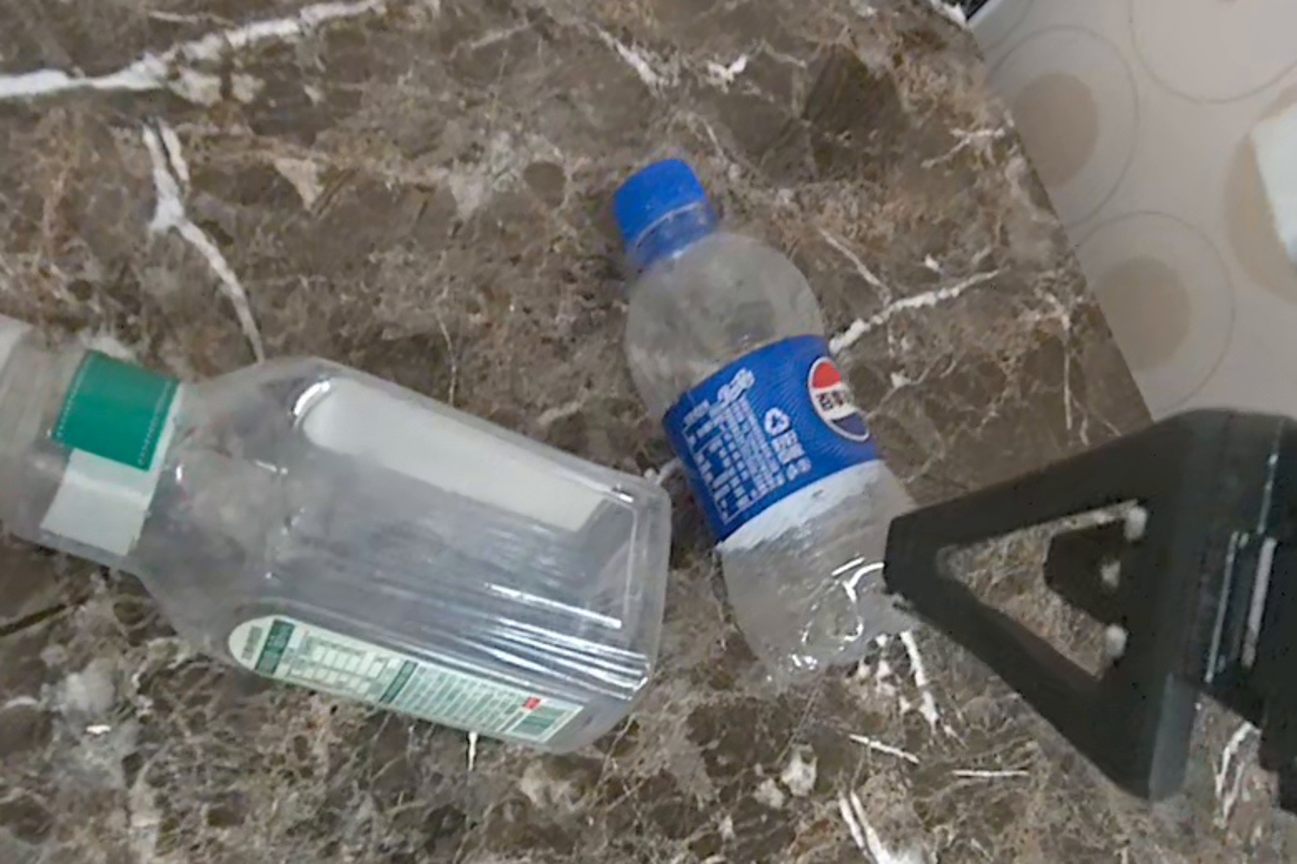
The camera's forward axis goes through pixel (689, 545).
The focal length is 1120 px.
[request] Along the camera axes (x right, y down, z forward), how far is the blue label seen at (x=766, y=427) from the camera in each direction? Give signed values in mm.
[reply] (24, -35, 322)
